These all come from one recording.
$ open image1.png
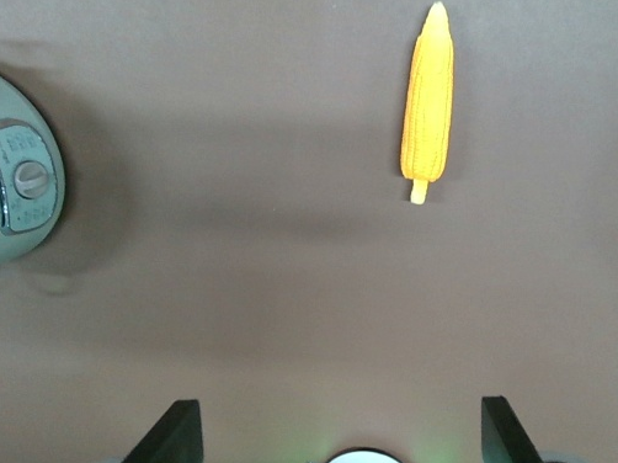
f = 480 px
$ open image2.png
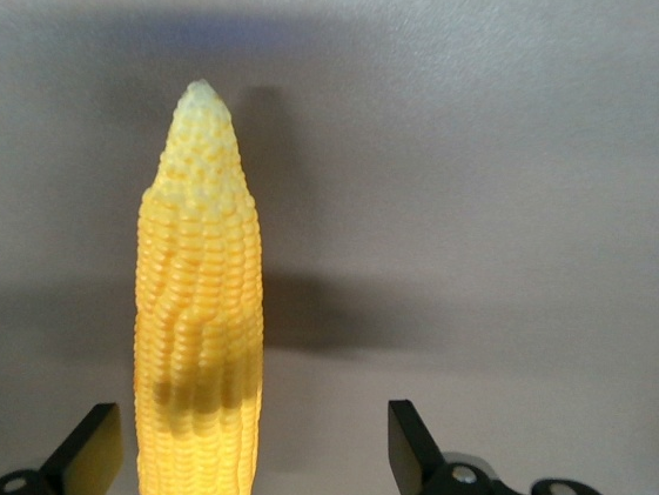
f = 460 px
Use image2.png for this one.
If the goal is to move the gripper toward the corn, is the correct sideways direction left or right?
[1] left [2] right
1

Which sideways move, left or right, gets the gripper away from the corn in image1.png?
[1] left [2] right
1

